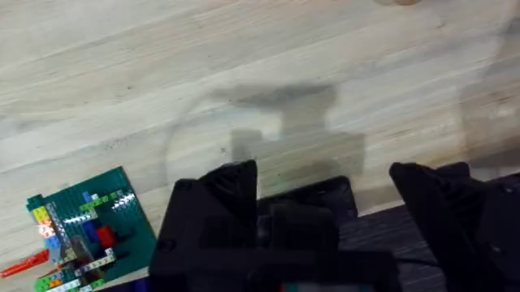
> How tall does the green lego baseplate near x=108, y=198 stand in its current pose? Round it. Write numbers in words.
seven centimetres
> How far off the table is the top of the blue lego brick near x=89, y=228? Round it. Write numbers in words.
three centimetres
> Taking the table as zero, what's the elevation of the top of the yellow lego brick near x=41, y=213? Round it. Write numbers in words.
seven centimetres
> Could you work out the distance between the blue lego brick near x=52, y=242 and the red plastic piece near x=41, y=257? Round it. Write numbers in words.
ten centimetres
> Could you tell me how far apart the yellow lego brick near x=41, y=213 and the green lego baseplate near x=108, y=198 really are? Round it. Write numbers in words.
eight centimetres
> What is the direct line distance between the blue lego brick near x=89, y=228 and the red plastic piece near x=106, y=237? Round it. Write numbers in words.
three centimetres
